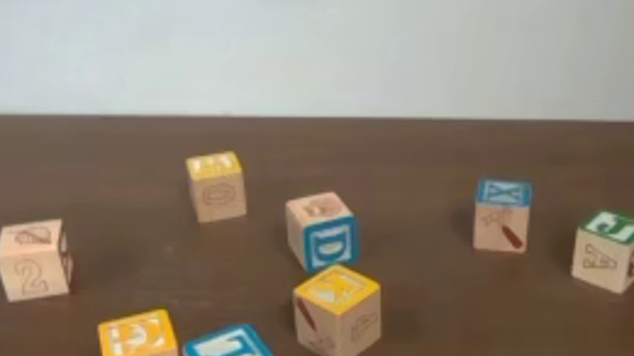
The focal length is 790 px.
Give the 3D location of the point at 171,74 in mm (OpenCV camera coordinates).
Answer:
(-110, -80, 634)

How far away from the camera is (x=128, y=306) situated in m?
0.423

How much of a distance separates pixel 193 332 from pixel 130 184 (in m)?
0.179

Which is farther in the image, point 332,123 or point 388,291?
point 332,123

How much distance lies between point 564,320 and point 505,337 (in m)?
0.034

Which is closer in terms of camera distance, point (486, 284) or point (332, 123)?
point (486, 284)

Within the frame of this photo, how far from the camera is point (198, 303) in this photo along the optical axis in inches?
16.59

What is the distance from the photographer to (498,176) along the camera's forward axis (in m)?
0.531

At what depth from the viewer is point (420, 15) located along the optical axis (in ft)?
1.921

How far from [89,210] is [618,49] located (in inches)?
15.38

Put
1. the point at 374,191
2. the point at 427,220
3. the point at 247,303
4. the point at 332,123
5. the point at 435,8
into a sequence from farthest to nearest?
the point at 332,123 → the point at 435,8 → the point at 374,191 → the point at 427,220 → the point at 247,303

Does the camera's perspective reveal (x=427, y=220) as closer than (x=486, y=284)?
No

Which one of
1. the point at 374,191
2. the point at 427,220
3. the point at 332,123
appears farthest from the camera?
the point at 332,123

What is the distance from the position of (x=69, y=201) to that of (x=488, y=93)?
1.023 feet

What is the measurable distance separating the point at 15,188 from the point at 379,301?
0.966 ft

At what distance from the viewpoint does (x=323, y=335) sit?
1.209ft

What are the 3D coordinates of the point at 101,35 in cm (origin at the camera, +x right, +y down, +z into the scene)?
(-16.1, -10.8, 62.7)

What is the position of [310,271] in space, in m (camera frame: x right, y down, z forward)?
(-0.002, 0.052, 0.439)

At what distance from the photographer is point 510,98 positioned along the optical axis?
60.5 cm

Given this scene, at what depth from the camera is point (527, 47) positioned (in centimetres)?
58.5

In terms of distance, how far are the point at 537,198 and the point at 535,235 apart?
4.6 centimetres

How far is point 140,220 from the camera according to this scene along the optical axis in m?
0.505

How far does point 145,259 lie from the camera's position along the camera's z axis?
0.464m
